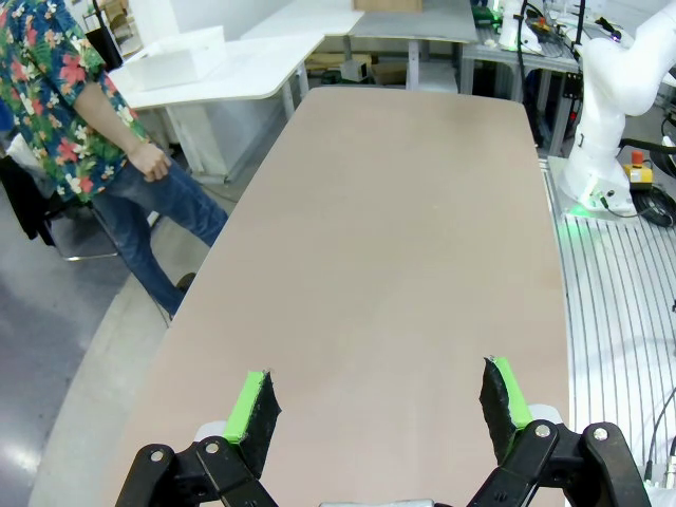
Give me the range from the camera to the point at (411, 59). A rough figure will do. 1.8m
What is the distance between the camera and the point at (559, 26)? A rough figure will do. 1.8m
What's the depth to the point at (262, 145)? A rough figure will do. 2.5m
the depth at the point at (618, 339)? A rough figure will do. 0.6m
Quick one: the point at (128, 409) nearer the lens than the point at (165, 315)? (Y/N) Y
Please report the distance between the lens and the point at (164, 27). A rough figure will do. 1.5m
